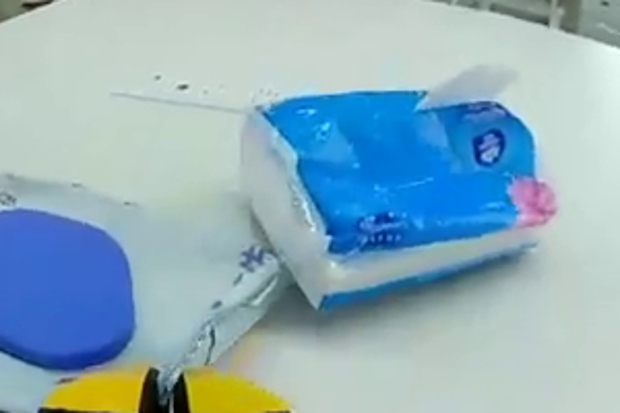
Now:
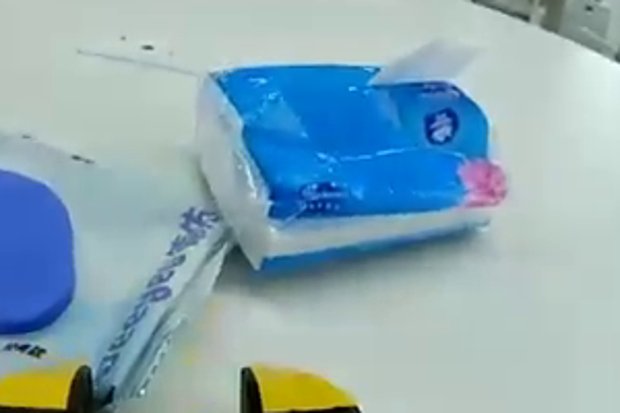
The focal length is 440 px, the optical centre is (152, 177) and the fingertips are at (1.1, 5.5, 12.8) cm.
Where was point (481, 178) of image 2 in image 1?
[530, 197]
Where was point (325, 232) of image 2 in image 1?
[385, 264]
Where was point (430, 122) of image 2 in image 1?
[479, 144]
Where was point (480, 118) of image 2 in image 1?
[526, 136]
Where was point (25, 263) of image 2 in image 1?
[82, 303]
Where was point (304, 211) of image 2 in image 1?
[365, 244]
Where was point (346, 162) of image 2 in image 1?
[399, 190]
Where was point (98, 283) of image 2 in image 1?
[159, 322]
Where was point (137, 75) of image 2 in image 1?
[174, 114]
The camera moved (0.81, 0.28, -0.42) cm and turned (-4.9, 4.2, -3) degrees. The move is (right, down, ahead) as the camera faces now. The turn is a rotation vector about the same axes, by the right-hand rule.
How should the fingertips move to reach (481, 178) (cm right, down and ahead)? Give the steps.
In image 1: (530, 197)
Lens distortion: too large to triangulate
Estimated depth ~ 16.3 cm
Right of the camera ~ 15.4 cm
Down from the camera ~ 0.1 cm
From the fingertips = (right, down, depth) - fingertips = (15.4, 0.1, 16.3) - (1.1, 5.5, 12.8) = (14.3, -5.4, 3.5) cm
Between the fingers? no
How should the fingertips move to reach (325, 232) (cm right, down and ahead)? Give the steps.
In image 1: (385, 264)
Lens distortion: too large to triangulate
Estimated depth ~ 15.5 cm
Right of the camera ~ 6.5 cm
Down from the camera ~ 2.1 cm
From the fingertips = (right, down, depth) - fingertips = (6.5, 2.1, 15.5) - (1.1, 5.5, 12.8) = (5.4, -3.4, 2.7) cm
Between the fingers? no
